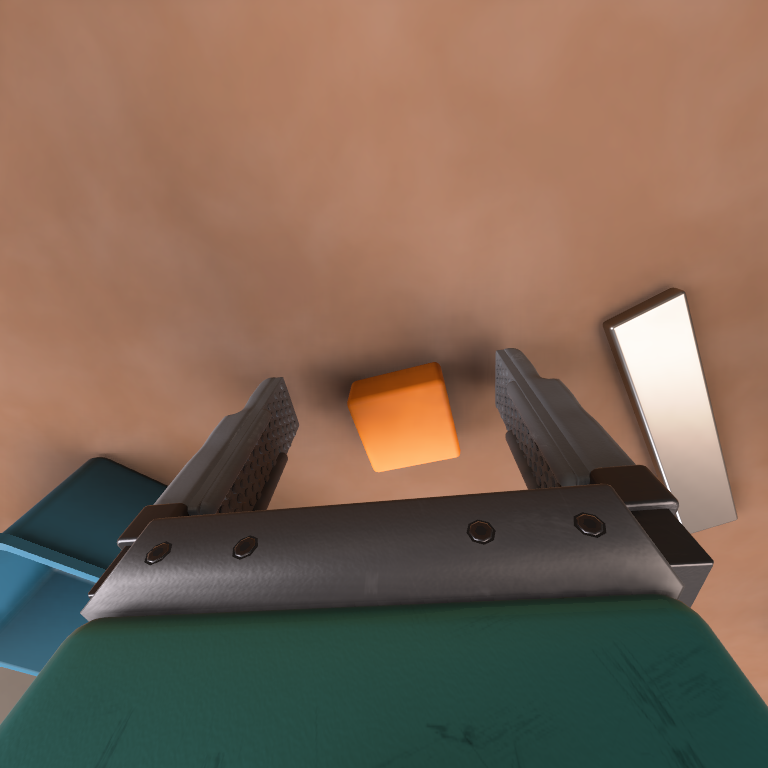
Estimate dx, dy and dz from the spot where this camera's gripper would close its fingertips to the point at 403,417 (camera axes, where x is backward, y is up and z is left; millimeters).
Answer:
(4, -12, -6)

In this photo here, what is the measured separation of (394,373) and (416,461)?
1.75 inches

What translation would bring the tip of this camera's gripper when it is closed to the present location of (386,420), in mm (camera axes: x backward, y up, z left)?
(3, -14, 2)

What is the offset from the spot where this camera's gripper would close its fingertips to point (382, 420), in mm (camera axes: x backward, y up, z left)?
(2, -14, 4)

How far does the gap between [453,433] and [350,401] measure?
0.164ft

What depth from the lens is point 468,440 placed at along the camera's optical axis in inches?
7.19

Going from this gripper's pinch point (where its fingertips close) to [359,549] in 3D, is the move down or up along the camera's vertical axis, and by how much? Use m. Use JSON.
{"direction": "down", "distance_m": 0.026}

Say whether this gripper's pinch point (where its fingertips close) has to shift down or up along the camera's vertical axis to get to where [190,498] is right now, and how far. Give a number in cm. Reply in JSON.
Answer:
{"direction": "down", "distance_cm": 2.8}

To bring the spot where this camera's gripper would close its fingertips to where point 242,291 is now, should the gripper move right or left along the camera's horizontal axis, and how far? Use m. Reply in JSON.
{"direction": "left", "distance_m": 0.065}

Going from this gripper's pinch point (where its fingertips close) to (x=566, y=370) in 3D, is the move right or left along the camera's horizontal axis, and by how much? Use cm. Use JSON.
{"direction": "right", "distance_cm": 8.5}

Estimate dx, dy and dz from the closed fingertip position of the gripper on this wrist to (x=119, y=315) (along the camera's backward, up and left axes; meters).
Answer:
(-0.001, 0.035, 0.126)

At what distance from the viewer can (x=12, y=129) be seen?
0.120m

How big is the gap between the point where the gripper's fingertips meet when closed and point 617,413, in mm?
119

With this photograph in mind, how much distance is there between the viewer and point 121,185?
0.128m

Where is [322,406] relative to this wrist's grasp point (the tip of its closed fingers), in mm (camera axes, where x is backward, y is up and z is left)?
(-21, -9, 35)

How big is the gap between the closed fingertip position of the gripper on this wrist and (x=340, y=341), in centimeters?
3.3

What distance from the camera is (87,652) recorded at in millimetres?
49

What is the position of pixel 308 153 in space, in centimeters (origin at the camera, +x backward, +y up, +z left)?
(-12.1, 8.4, 2.8)

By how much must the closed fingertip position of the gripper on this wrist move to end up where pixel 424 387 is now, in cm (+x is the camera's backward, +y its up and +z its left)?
(1.1, 0.1, -1.5)

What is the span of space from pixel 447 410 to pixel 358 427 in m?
0.041
